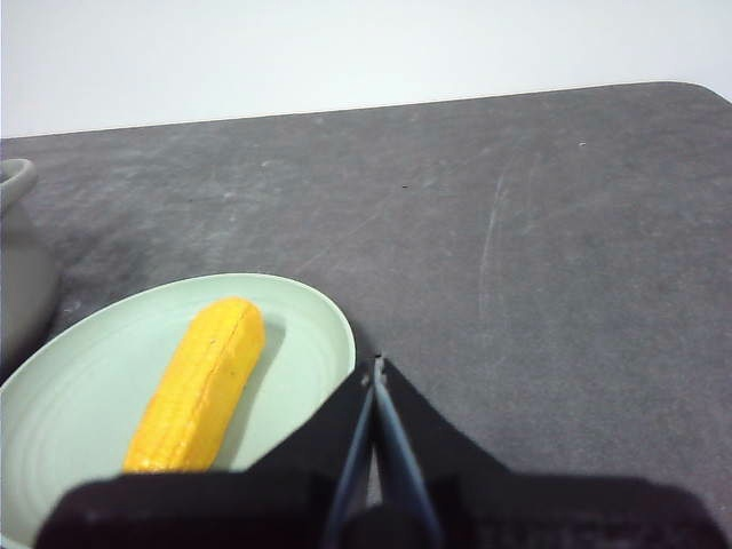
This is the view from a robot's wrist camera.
Input: How much farther away does point (252, 207) sit than the corn @ (200, 384) (centimeters)? Just the number.
Output: 25.4
Input: How far does the camera sit from point (341, 221) (centimeters)? Just the number.
Output: 45.8
Input: From where this photo was taken, how far away is point (366, 142) (centimeters)? Just the number.
Output: 62.3
Input: What distance is point (173, 176) from the camera at (centimeters)? Just the number.
Output: 59.8
Input: Give me the depth of point (241, 444). Answer in centimeters. Just the number.
Output: 26.2
Input: Tell me which of point (245, 24) and point (411, 162) is more distant from the lens.
Output: point (245, 24)
